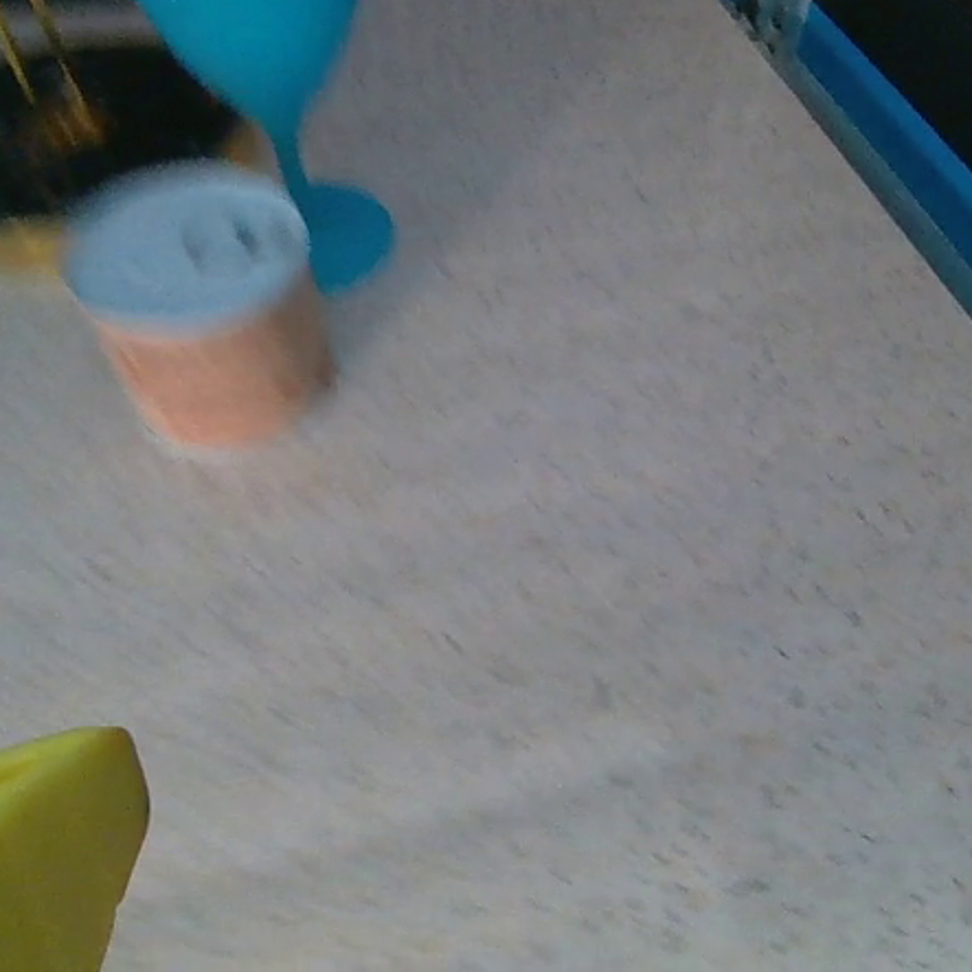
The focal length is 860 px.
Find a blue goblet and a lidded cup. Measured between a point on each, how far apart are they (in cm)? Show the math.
Blue goblet: at (270, 29), depth: about 26.8 cm
Lidded cup: at (202, 325), depth: about 25.2 cm
Difference in the image plane: about 9.7 cm
Depth difference = 26.8 - 25.2 = 1.6 cm
Straight-line distance = sqrt(difference in the image plane^2 + depth difference^2) = sqrt(9.7^2 + 1.6^2) = 9.8 cm
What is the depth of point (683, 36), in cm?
49.3
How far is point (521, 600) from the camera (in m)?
0.27
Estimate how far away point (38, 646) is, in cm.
25.4
